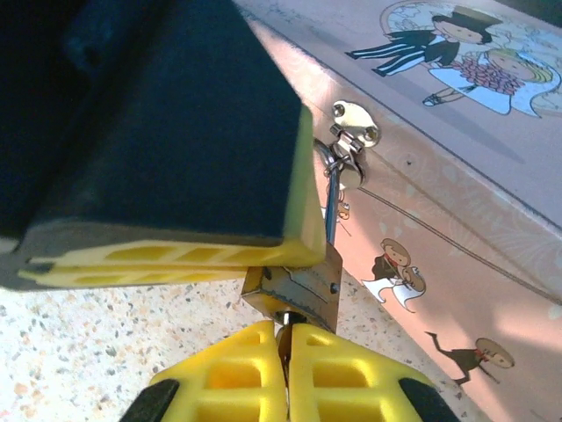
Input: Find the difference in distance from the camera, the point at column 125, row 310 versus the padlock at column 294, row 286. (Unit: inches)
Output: 2.7 inches
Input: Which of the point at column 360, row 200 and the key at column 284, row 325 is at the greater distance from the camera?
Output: The point at column 360, row 200
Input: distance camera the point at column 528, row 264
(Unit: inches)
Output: 3.8 inches
